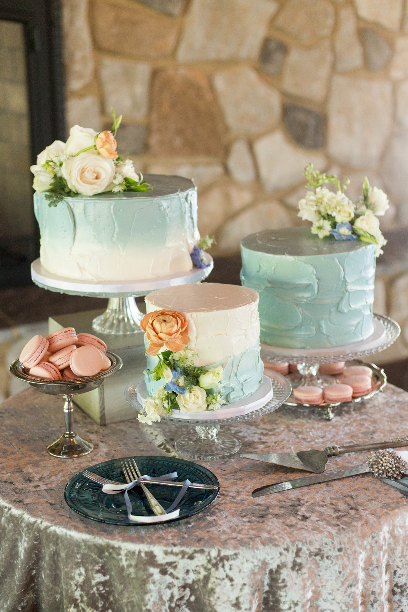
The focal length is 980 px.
If you measured the white and blue ombre cake at pixel [121, 232] with a tape, what would you get along its longest side?
a) 0.14 metres b) 0.25 metres
b

Let me know the length of the silver fork at pixel [148, 482].
a) 0.11 metres b) 0.18 metres
b

Actual length of the silver cake stand at pixel [117, 294], please.
a) 0.45 metres b) 0.11 metres c) 0.29 metres d) 0.18 metres
c

